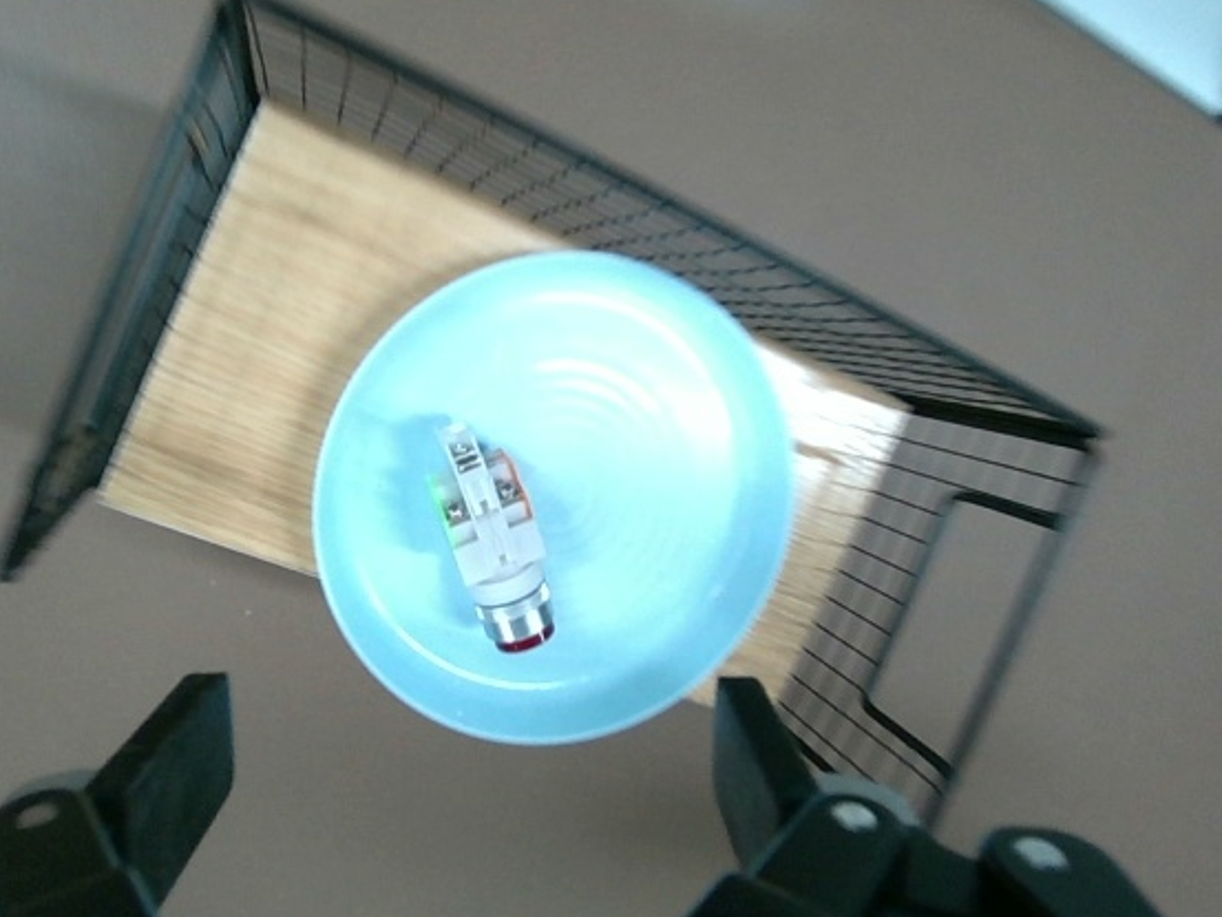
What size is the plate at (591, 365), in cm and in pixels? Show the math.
True size ≈ 18.2 cm
Edge pixels: (553, 255), (553, 743)
Size in the image = 743 − 255 = 488 px
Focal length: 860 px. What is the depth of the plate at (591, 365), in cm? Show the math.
Depth = focal length × true size / size in the image = 860 × 18.2 / 488 = 32.1 cm
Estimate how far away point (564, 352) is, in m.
0.32
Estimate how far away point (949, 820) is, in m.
0.60
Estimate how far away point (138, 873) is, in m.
0.09
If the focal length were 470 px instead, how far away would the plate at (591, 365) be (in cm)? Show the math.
Depth = focal length × true size / size in the image = 470 × 18.2 / 488 = 17.5 cm
